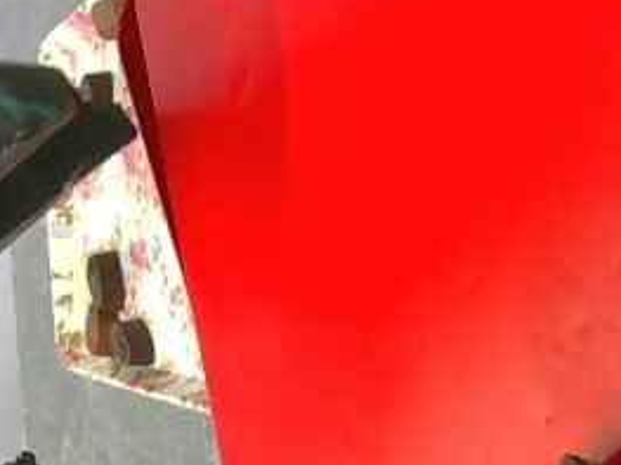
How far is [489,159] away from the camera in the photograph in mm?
168

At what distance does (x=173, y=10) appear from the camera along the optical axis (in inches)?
10.89

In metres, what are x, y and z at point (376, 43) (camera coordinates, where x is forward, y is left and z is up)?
(0.195, -0.014, 0.038)

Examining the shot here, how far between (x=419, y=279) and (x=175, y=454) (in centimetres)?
33.5

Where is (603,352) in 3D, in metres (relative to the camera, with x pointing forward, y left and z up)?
(0.146, -0.047, -0.019)

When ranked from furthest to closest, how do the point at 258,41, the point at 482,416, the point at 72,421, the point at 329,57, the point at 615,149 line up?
the point at 72,421 → the point at 258,41 → the point at 329,57 → the point at 482,416 → the point at 615,149

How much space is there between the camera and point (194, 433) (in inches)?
18.15

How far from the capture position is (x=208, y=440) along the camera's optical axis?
447mm

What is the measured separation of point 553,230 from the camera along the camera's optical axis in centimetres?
15.5

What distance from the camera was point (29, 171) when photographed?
315mm

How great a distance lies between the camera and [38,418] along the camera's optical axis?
0.753 metres

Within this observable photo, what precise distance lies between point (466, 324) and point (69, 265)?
465 mm

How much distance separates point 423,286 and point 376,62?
0.048m

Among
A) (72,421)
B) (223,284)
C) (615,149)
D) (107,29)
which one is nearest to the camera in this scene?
(615,149)

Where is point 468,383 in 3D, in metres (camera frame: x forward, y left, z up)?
(0.171, -0.030, -0.028)

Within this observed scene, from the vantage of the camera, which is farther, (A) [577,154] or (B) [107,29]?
(B) [107,29]

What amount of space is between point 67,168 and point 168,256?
15.9cm

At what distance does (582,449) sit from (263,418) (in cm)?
10.3

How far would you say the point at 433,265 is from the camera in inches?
7.06

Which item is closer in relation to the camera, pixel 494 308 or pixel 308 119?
pixel 494 308

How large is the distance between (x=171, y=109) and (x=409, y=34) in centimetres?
11.2

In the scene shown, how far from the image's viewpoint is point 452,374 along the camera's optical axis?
0.175 meters

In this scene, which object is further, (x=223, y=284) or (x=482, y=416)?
(x=223, y=284)
